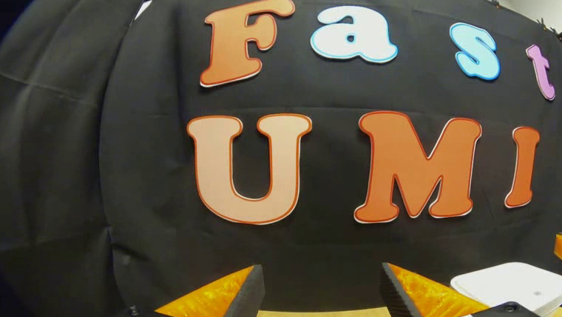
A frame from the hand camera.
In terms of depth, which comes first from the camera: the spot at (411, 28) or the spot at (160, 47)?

The spot at (411, 28).

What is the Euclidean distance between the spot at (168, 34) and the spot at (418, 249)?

108.4 cm.

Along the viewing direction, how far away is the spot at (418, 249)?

49.7 cm.

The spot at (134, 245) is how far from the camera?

50.7 cm.

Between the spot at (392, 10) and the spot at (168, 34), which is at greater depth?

The spot at (168, 34).

